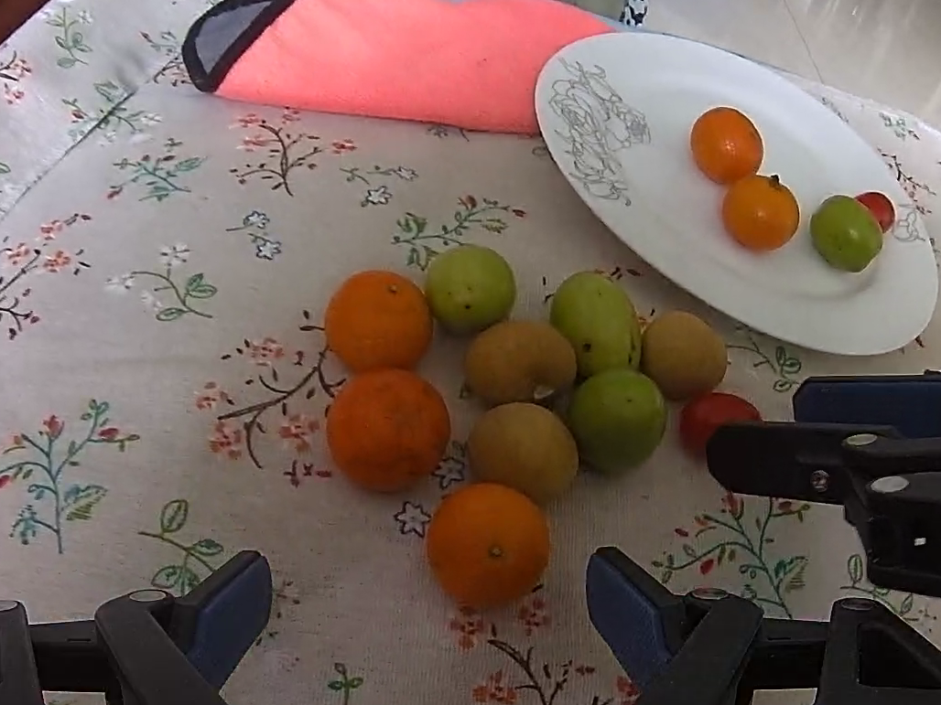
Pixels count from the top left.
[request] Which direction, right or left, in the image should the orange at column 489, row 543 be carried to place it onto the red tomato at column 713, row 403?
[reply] Right
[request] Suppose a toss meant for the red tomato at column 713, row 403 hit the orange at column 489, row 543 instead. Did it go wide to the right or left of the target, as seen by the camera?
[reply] Left
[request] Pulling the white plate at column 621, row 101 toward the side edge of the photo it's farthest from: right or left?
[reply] Left
